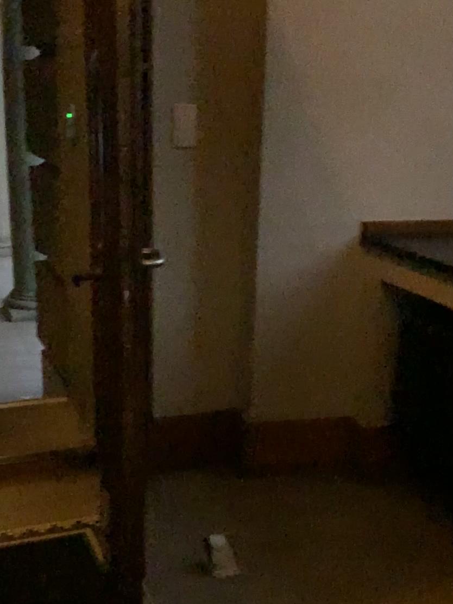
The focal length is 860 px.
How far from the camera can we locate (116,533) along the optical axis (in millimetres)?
2021

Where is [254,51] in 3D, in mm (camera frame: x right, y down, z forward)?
(95, -839, 2983)

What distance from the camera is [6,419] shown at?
11.6ft

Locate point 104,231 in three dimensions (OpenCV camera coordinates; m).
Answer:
(-0.26, -0.15, 1.82)

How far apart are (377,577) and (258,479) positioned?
723 mm

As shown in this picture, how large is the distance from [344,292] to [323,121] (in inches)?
23.9

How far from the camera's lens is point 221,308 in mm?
3188

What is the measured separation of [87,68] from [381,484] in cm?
197

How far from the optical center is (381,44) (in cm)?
293

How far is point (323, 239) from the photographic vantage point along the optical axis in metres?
3.07

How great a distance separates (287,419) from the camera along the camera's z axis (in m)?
3.21

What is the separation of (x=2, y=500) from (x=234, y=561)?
87 centimetres

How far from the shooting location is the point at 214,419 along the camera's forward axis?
3284 millimetres

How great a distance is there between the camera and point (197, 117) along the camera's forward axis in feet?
9.77

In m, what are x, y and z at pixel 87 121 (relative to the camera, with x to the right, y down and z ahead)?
(-0.28, -0.37, 1.79)

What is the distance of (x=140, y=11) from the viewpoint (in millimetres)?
1768
